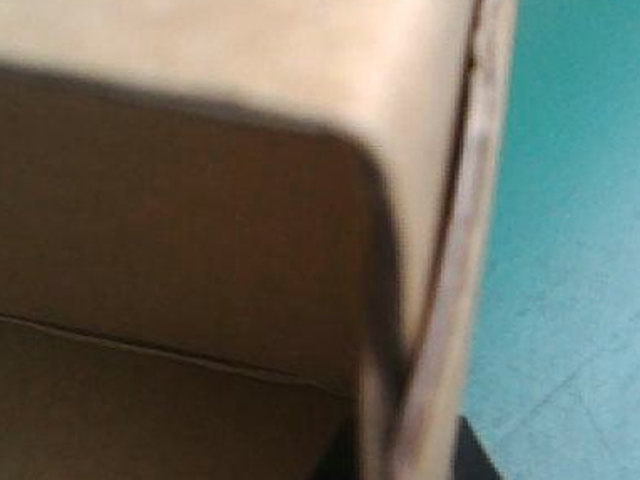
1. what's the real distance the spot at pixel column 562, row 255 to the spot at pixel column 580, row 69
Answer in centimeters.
8.7
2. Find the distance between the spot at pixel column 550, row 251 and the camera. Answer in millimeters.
270
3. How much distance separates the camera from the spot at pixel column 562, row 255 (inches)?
10.6
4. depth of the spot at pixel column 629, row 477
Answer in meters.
0.229
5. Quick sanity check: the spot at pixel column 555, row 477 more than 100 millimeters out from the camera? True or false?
true
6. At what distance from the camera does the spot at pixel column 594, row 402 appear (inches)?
9.5
